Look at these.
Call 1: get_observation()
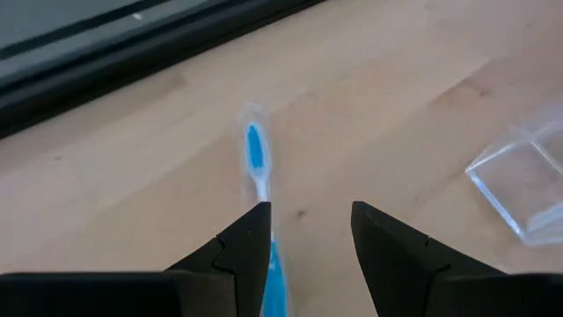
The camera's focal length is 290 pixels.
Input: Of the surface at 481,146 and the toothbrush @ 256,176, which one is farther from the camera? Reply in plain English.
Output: Between the toothbrush @ 256,176 and the surface at 481,146, the one lying at greater depth is the surface at 481,146.
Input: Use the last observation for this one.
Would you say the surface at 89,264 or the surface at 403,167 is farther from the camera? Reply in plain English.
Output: From the camera's viewpoint, the farther of the surface at 89,264 and the surface at 403,167 is the surface at 403,167.
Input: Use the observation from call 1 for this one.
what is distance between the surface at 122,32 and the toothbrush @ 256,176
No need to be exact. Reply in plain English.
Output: The direct distance between the surface at 122,32 and the toothbrush @ 256,176 works out to 11 centimetres.
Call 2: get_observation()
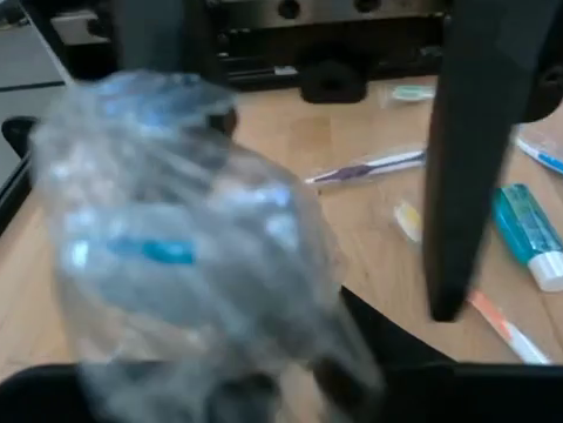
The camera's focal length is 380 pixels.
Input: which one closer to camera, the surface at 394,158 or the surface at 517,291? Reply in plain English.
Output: Looking at the surface at 394,158 and the surface at 517,291, what sits nearer the lens is the surface at 517,291.
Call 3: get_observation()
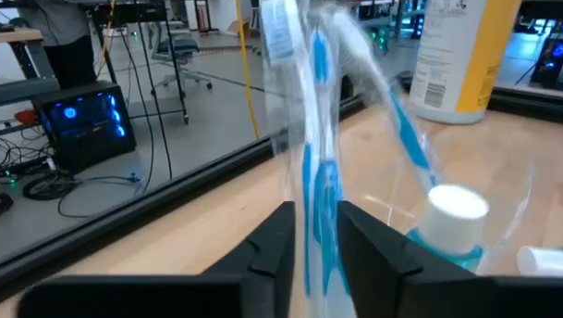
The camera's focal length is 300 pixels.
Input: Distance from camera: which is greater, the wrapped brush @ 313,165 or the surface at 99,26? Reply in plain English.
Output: As for the wrapped brush @ 313,165 and the surface at 99,26, the farther away is the surface at 99,26.
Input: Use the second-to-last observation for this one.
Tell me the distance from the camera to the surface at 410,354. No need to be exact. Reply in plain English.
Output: The surface at 410,354 has a depth from the camera of 6 centimetres.
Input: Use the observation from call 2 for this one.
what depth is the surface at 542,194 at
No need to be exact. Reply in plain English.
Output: The surface at 542,194 has a depth from the camera of 33 centimetres.
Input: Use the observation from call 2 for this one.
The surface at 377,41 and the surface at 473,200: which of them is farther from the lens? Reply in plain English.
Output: Between the surface at 473,200 and the surface at 377,41, the one that lies farther from the camera is the surface at 377,41.
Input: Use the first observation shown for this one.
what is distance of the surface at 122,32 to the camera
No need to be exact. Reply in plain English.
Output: From the lens, the surface at 122,32 is about 16 centimetres away.
